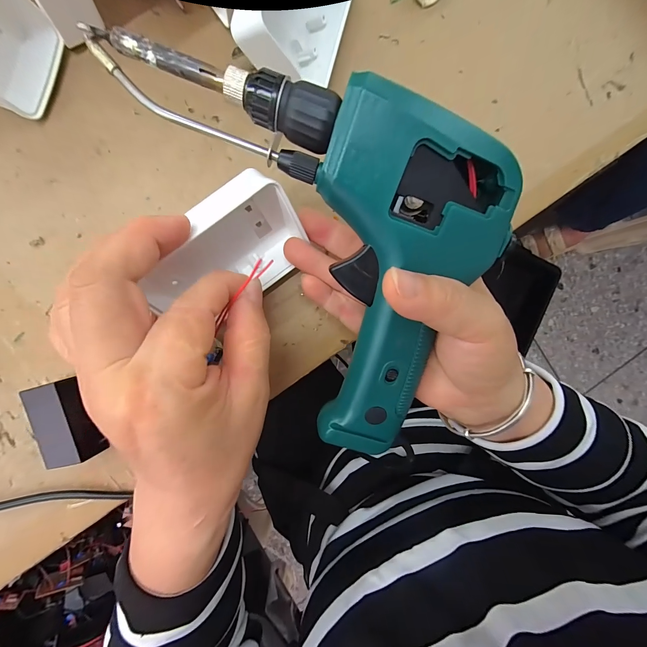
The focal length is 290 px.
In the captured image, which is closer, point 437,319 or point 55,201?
point 437,319

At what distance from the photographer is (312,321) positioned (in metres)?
0.19

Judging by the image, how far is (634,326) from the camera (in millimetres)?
1084

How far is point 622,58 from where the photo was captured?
0.663 feet

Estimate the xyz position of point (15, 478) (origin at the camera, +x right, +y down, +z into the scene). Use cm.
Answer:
(-19.6, 9.8, 18.3)

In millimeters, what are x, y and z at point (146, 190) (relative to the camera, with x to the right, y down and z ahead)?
(-112, -84, 183)

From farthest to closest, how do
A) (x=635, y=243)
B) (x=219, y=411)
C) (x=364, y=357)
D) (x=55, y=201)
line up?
(x=635, y=243) → (x=55, y=201) → (x=364, y=357) → (x=219, y=411)

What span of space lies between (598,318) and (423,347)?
1.34 meters

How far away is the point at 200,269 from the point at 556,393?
226 millimetres

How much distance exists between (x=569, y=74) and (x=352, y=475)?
1.270 feet

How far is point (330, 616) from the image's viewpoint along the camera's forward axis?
18.6 centimetres

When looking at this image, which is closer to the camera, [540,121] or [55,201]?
[55,201]

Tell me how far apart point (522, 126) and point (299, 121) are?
0.590 ft

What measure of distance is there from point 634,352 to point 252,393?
154.4cm

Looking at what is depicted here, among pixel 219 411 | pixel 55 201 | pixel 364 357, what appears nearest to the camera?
pixel 219 411

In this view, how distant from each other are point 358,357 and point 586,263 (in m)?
1.33

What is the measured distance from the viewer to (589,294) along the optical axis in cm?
106.1

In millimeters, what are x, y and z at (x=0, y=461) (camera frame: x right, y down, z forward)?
(-204, 87, 182)

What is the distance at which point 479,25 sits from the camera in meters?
0.19

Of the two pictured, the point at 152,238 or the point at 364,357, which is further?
the point at 364,357

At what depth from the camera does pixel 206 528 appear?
0.14m

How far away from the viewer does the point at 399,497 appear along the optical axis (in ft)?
0.87

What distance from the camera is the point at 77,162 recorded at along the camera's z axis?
0.18 meters
